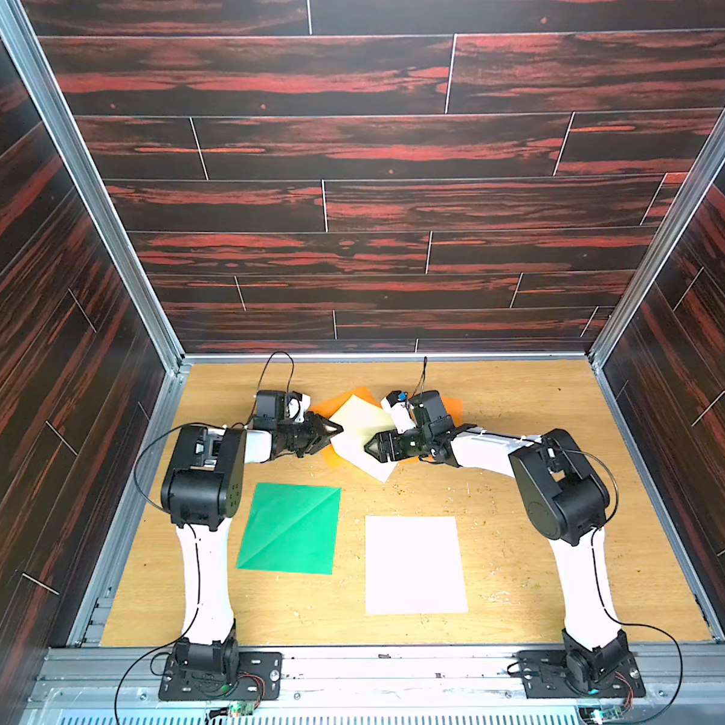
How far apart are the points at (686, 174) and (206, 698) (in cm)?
131.1
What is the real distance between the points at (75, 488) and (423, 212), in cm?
88.6
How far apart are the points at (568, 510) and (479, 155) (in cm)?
66.4
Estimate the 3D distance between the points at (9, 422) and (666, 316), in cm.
127.3
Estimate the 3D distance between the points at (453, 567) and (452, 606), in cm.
7.1
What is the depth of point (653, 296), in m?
1.044
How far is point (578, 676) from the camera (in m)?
0.664
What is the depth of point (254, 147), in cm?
82.3
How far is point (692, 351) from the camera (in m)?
0.895
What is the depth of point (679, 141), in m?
0.830
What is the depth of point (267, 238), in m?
0.968
